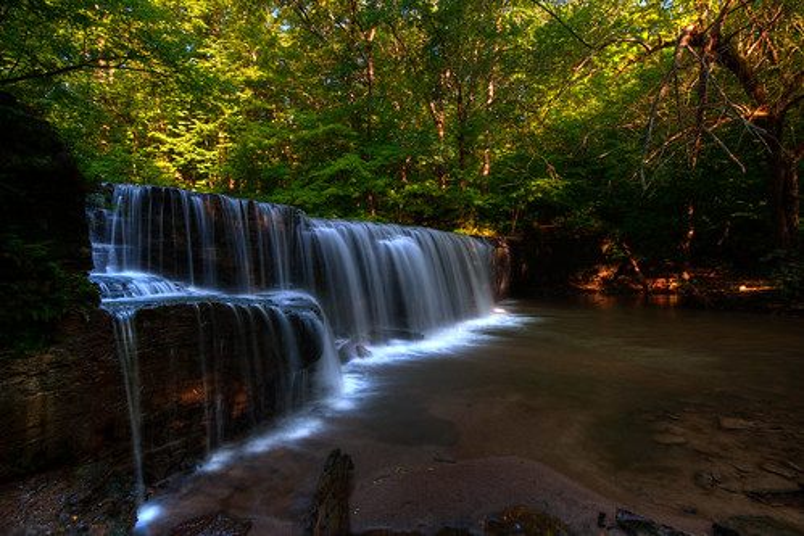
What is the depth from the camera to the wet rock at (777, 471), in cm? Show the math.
Edge pixels: (760, 464), (798, 477)
Actual span across the view ≈ 29.8 cm
Apparent span = sqrt((798 - 760)^2 + (477 - 464)^2) = 40 px
Focal length ≈ 330 px
Distance = focal length * actual span / apparent span = 330 * 29.8 / 40 = 245.8 cm
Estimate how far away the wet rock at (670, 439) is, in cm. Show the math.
Edge pixels: (653, 439), (686, 439)
Actual span across the view ≈ 30.6 cm
Apparent span = 686 - 653 = 33 px
Distance = focal length * actual span / apparent span = 330 * 30.6 / 33 = 306.0 cm
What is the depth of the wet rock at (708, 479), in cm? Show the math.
Edge pixels: (695, 473), (718, 485)
Actual span across the view ≈ 19.1 cm
Apparent span = sqrt((718 - 695)^2 + (485 - 473)^2) = 26 px
Distance = focal length * actual span / apparent span = 330 * 19.1 / 26 = 242.4 cm
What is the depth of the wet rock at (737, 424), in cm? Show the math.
Edge pixels: (717, 423), (756, 425)
Actual span across the view ≈ 38.6 cm
Apparent span = sqrt((756 - 717)^2 + (425 - 423)^2) = 39 px
Distance = focal length * actual span / apparent span = 330 * 38.6 / 39 = 326.6 cm
